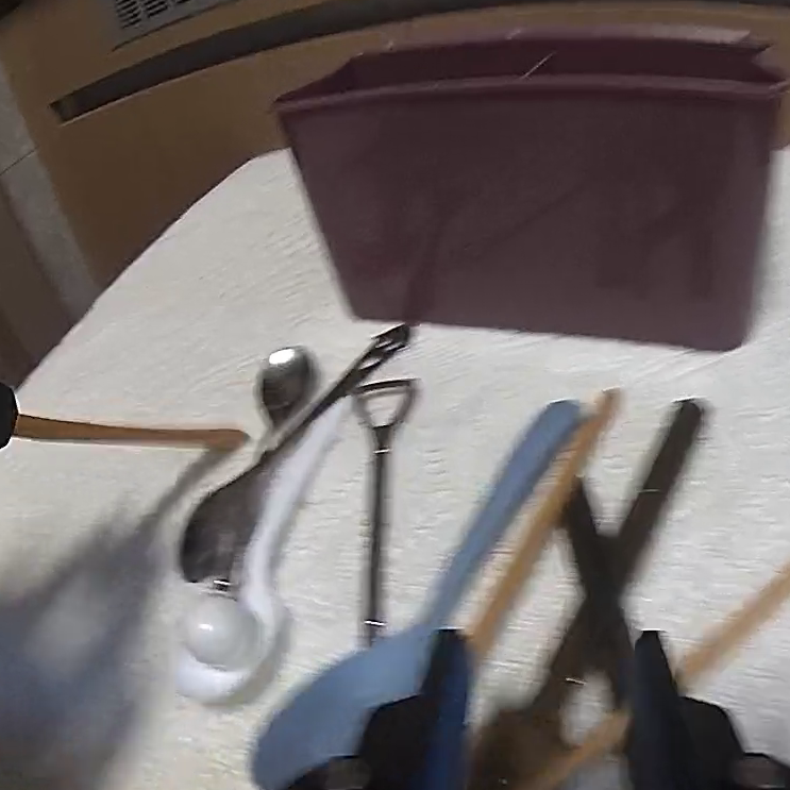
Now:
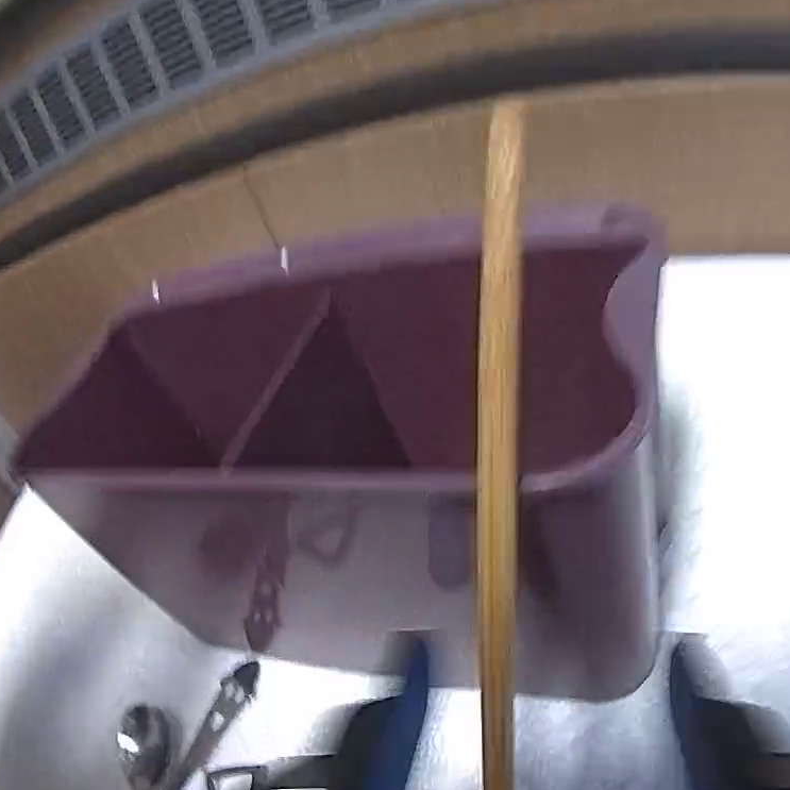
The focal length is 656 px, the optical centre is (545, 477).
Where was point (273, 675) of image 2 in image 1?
[424, 334]
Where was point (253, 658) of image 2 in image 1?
[405, 325]
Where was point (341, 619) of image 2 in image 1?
[539, 233]
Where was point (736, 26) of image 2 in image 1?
out of view
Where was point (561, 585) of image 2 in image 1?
[728, 179]
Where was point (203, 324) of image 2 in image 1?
[433, 64]
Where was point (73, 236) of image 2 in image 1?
[219, 65]
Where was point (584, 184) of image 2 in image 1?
hidden
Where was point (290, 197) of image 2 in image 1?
hidden
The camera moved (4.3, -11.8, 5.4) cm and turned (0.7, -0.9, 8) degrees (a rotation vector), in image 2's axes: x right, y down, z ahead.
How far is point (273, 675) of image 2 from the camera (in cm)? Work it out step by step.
Match in image 1: (424, 334)
Lens distortion: too large to triangulate
Depth by eye ≈ 21.2 cm
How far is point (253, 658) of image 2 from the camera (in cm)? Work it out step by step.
Match in image 1: (405, 325)
Lens distortion: too large to triangulate
Depth by eye ≈ 21.8 cm
